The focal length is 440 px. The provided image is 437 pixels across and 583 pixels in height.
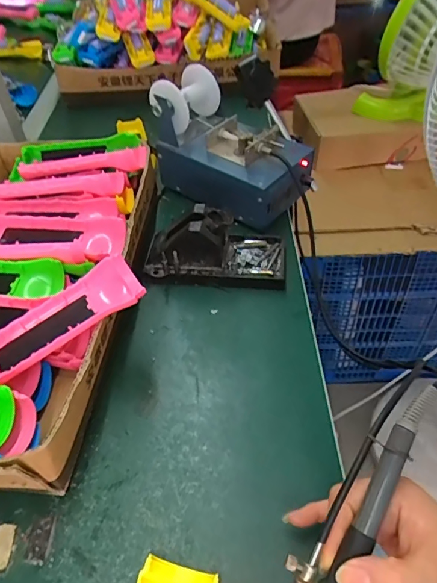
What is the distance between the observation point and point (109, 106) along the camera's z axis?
75.2cm

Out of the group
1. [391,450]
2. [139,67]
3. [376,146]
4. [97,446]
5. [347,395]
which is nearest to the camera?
[391,450]

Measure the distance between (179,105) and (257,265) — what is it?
0.223 m

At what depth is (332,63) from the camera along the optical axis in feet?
4.780

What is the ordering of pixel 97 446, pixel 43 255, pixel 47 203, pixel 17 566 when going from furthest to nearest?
pixel 47 203 → pixel 43 255 → pixel 97 446 → pixel 17 566

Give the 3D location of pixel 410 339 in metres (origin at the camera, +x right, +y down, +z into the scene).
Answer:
(0.482, 0.120, 1.098)

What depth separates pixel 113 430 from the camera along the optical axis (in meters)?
0.382

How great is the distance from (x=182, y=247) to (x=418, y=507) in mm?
320

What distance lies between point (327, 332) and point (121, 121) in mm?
679

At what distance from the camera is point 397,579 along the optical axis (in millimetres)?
227

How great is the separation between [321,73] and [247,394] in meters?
1.229

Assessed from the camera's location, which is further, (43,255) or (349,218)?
(349,218)

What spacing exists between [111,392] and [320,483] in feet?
0.649

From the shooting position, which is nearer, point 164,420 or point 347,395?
point 164,420

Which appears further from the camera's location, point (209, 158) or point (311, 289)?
point (311, 289)

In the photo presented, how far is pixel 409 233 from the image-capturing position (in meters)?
0.807

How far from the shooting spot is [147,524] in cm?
33.0

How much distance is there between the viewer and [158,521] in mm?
332

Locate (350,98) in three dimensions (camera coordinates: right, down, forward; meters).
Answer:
(0.283, -0.415, 0.941)

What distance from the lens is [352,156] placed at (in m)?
0.924

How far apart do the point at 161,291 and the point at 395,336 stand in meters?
0.787

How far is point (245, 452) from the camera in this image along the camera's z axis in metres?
0.367

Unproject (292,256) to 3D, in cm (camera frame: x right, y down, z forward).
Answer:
(8.9, -4.2, 52.7)
